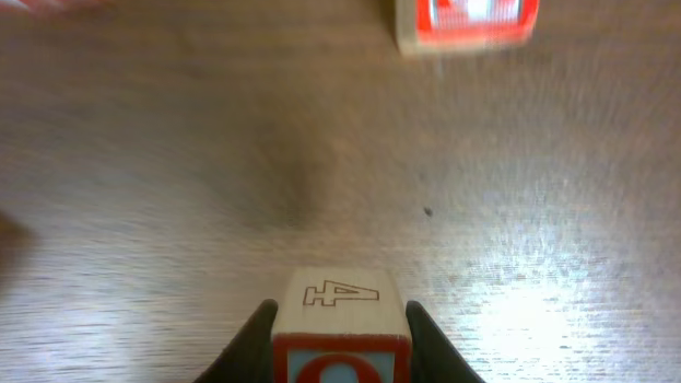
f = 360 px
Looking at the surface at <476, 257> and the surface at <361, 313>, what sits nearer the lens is the surface at <361, 313>.
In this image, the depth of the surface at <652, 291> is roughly 13.7 centimeters.
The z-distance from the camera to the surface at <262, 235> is 12.7 centimeters.
